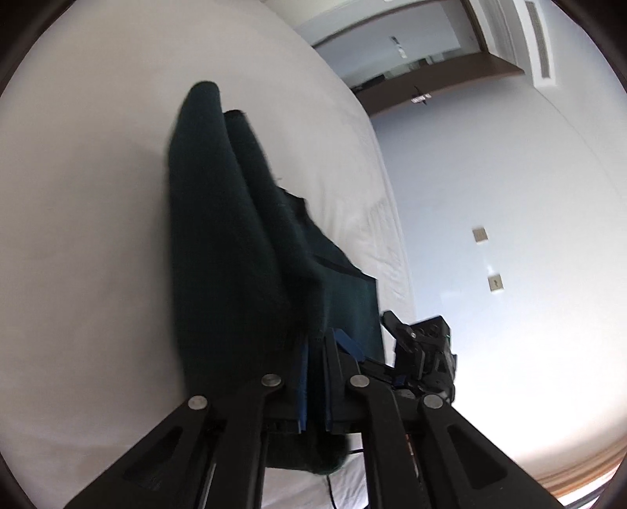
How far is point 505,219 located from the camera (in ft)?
3.80

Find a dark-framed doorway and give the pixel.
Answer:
[427, 59]

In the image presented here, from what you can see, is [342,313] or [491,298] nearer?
[342,313]

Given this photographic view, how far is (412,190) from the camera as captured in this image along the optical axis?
5.253 ft

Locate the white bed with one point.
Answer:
[86,219]

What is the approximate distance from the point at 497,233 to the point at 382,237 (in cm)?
112.9

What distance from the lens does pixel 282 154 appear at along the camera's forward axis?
357mm

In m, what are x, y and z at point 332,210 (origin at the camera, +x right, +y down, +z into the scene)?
(0.036, -0.114, 0.444)

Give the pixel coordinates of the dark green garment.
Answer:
(235, 251)

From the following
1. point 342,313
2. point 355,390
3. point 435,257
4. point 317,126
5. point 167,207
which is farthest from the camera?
point 435,257

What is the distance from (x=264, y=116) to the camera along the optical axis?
344 millimetres

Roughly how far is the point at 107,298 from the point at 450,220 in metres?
1.70

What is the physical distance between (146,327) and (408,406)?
181 millimetres

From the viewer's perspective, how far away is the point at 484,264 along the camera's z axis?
3.980 feet

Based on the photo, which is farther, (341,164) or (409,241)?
(409,241)

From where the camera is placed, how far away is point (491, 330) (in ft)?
3.66

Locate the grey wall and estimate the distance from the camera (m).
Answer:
(490, 176), 1.250 m

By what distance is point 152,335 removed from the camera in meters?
0.15

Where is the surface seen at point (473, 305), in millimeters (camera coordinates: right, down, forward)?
(967, 205, 1217)

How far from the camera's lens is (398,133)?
1.76 metres

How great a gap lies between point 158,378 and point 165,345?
28 millimetres
